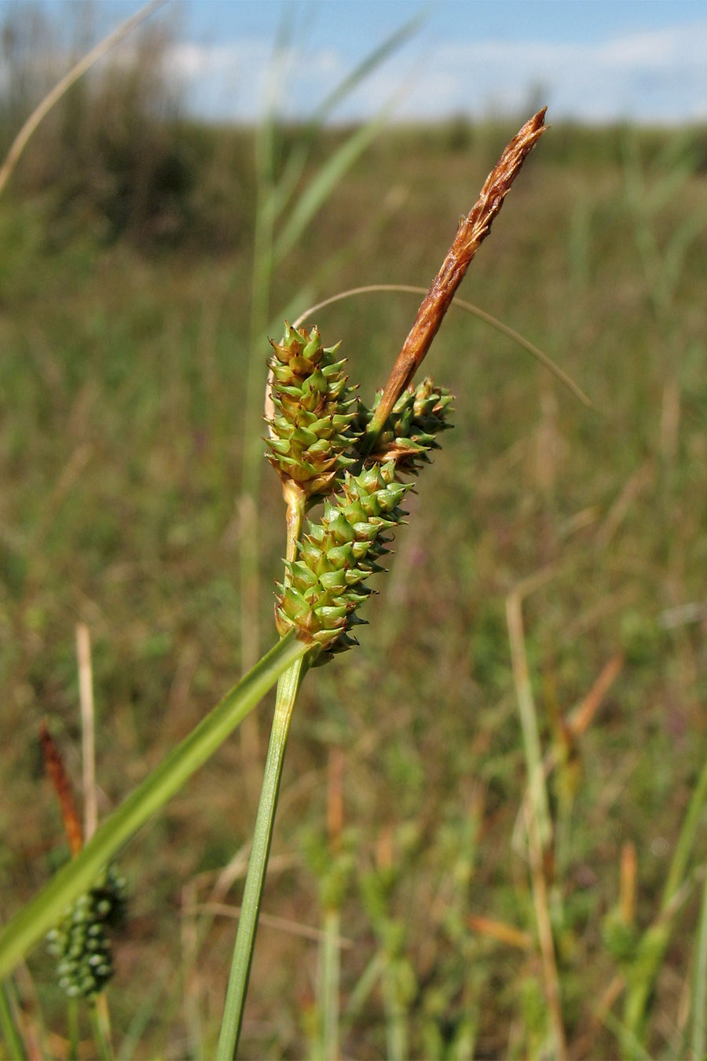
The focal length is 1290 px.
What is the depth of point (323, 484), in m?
0.077
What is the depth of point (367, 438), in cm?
8.0
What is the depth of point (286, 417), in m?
0.076
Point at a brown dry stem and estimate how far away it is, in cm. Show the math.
Pixel: (454, 269)
Endpoints: (364, 448), (543, 108)
Size in pixels = sqrt((543 - 364)^2 + (448 - 108)^2) = 384 px
True size: about 2.2 cm
Depth = focal length * true size / size in pixels = 1290 * 2.2 / 384 = 7.4 cm
